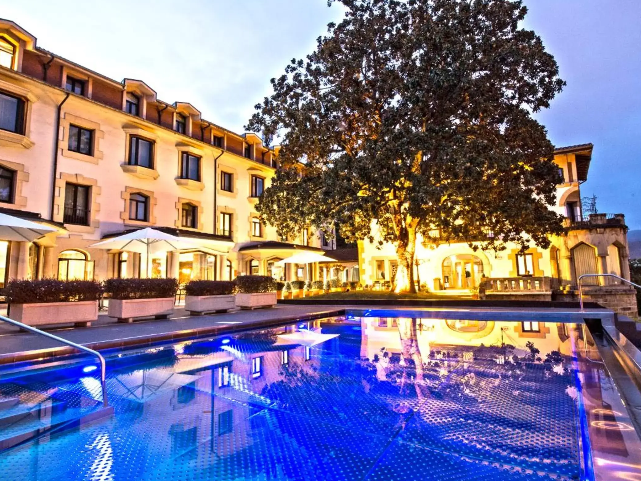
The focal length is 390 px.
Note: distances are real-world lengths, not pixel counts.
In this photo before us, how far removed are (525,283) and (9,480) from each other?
21773mm

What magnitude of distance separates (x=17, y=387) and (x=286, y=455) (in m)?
4.15

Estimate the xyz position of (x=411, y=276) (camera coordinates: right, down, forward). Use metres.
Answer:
(3.99, 1.58, 17.47)

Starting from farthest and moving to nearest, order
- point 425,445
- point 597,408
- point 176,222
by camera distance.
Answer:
1. point 176,222
2. point 597,408
3. point 425,445

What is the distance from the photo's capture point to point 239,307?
49.6 ft

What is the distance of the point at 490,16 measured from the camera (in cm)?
1543

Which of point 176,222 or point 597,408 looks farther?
point 176,222

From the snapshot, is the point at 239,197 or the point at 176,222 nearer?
the point at 176,222

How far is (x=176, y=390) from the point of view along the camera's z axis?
201 inches

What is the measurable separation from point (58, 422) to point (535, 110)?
18781 millimetres

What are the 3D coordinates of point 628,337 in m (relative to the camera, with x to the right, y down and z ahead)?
(6.88, 2.17, 9.04)

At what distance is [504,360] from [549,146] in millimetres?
13411

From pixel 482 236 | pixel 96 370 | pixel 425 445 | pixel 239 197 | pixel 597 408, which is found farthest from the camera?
pixel 239 197

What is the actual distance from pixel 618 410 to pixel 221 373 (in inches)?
196

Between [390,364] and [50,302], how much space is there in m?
7.70

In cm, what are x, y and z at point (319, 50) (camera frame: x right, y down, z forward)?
(-6, -840, 1721)

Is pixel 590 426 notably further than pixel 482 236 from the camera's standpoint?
No

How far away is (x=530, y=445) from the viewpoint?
3.46 m

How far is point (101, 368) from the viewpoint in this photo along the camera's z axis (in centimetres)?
429

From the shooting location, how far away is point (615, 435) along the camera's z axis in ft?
11.1

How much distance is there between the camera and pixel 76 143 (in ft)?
57.3

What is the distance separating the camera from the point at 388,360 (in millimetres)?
7103

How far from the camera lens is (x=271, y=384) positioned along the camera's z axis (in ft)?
18.0
